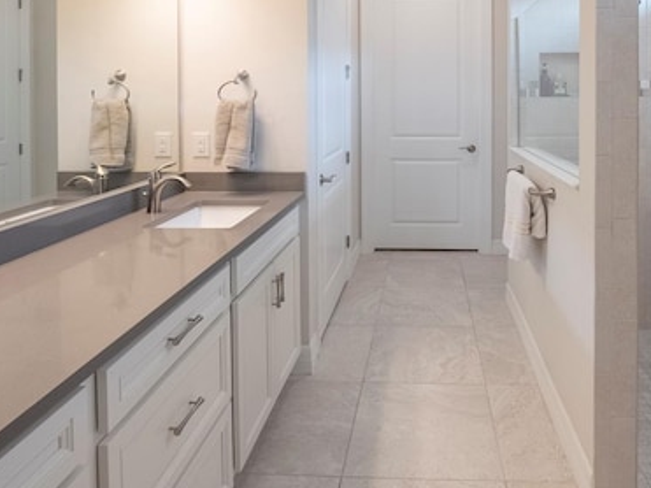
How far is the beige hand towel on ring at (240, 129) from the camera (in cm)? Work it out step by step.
Endpoints: (240, 100), (236, 169)
Physical size ≈ 29.6 cm
Size in the image = √((240 - 236)² + (169 - 100)²) = 69 px
Focal length ≈ 620 px
Depth = focal length · physical size / size in the image = 620 · 29.6 / 69 = 266.0 cm
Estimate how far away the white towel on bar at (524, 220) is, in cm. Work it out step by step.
Endpoints: (522, 172), (517, 259)
Physical size ≈ 36.3 cm
Size in the image = √((522 - 517)² + (259 - 172)²) = 87 px
Depth = focal length · physical size / size in the image = 620 · 36.3 / 87 = 258.7 cm
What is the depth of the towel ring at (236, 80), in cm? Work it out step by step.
Endpoints: (216, 89), (256, 89)
Physical size ≈ 17.7 cm
Size in the image = 256 - 216 = 40 px
Depth = focal length · physical size / size in the image = 620 · 17.7 / 40 = 274.4 cm
